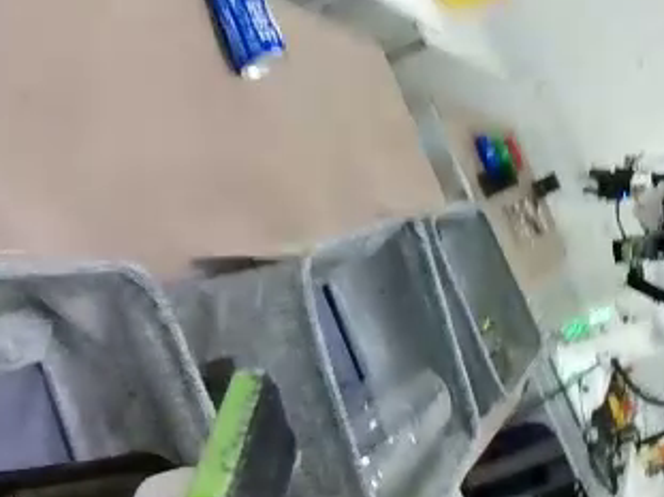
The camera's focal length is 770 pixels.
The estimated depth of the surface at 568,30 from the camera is 3.575 m.
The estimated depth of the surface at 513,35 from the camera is 3.688 m.
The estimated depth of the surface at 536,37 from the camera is 3.642 m.
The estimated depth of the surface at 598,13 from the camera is 3.502 m.
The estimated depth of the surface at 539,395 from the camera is 2.116 m.
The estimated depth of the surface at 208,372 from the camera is 0.453 m.
